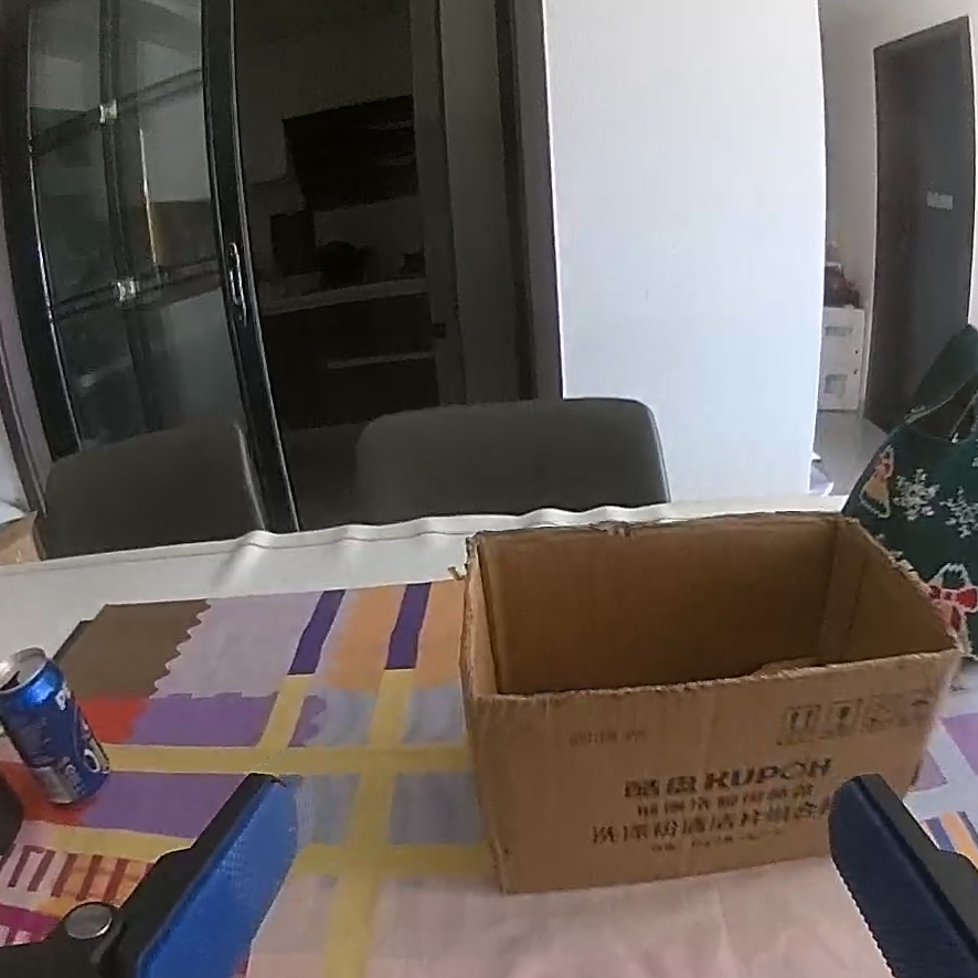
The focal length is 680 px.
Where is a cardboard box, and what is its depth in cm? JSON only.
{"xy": [678, 694], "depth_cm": 27.4}
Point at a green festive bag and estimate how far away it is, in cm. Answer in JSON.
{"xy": [929, 495], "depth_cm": 45.3}
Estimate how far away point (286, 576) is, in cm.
68.9
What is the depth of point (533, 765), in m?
0.292
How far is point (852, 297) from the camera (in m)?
3.276
